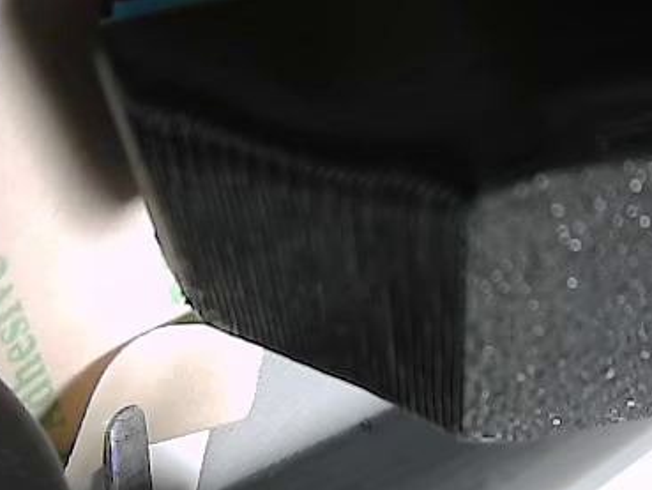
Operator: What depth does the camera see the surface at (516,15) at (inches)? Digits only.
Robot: 2.5
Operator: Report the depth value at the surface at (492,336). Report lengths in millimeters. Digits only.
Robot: 70
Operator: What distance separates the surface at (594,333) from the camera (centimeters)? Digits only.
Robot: 7.1
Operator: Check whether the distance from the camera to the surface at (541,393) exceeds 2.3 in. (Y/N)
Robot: Y
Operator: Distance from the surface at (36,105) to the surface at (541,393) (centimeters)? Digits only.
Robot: 3.8
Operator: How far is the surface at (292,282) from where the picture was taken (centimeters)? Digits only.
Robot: 7.5
